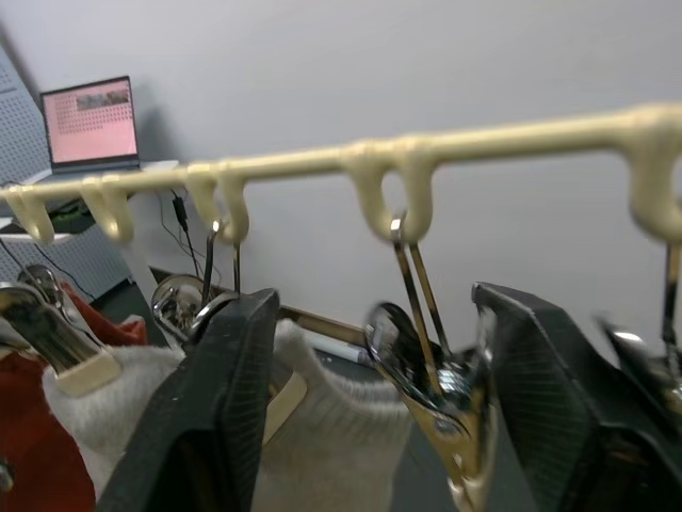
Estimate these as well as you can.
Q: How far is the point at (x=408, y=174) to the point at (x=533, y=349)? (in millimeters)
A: 42
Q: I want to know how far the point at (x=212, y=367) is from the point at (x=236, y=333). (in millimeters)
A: 9
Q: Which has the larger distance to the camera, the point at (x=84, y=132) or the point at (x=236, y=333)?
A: point at (x=84, y=132)
